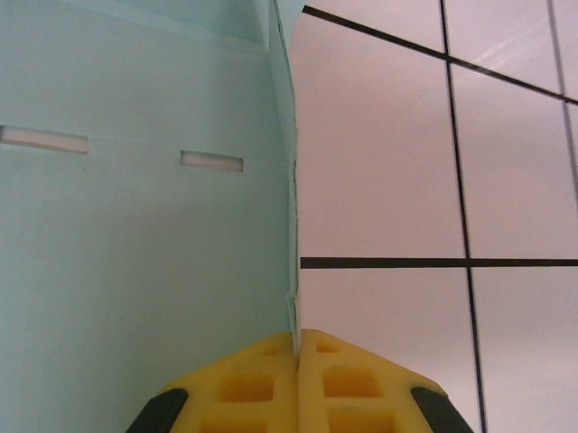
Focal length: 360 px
<question>From the camera, how far is point (439,256), in centimetres? Round it. Leave out the unit.</question>
<answer>15</answer>
<question>Of point (97,217) and point (391,21), which has the smaller depth?</question>
<answer>point (97,217)</answer>
<question>Distance of point (456,249) from camera < 20 centimeters? Return a boolean.</question>
<answer>true</answer>
<question>What's the camera depth reading for point (163,182), in centimetres? Round it. Leave out the unit.</question>
<answer>11</answer>
<question>Depth of point (209,146) from the viewer, in centimetres? Round it. Leave out the unit.</question>
<answer>12</answer>
<question>What is the distance between the camera and point (313,250), in centimetres? Round it. Leave out the unit.</question>
<answer>13</answer>
<question>how far apart point (456,249) and point (439,256)
Measure in centimetres. Round it. Leave out the unit.</question>
<answer>1</answer>
<question>What's the 3D distance point (391,21) to point (97,217), in centimetres? Round it. Leave out the unit.</question>
<answer>15</answer>
